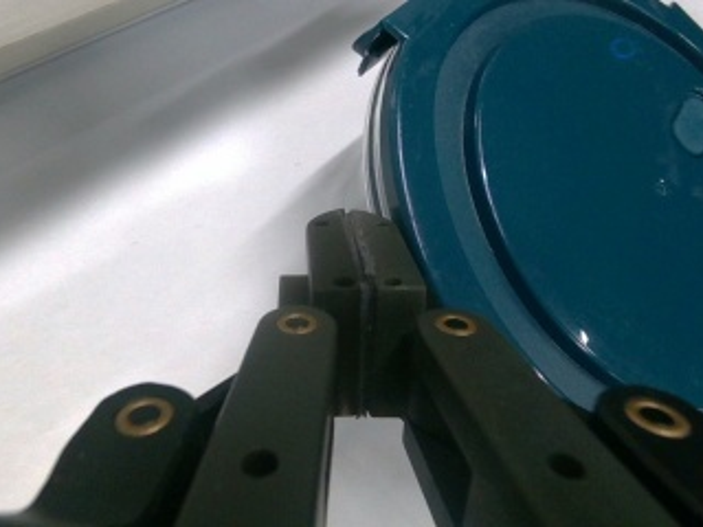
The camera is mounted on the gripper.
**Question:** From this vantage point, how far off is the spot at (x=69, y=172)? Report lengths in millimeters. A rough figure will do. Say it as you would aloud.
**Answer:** One hundred thirty-seven millimetres.

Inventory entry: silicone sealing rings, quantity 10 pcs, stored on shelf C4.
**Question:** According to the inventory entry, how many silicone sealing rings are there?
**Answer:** 10 pcs

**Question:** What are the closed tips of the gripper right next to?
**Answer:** The gripper tips are right next to the edge of a round blue lid.

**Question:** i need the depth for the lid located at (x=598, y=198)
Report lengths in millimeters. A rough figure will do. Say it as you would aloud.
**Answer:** One hundred seven millimetres.

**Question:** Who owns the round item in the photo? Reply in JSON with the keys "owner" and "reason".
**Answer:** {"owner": null, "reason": "The photo doesn't show who owns it, so I can't tell."}

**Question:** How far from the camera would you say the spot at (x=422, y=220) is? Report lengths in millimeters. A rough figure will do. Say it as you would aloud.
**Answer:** Ninety-seven millimetres.

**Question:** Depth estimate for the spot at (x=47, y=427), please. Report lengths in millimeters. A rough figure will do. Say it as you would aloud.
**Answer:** One hundred sixteen millimetres.

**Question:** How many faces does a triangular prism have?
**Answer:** Five faces

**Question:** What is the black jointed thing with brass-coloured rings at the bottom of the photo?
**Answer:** It is a robot gripper with its two fingers closed together.

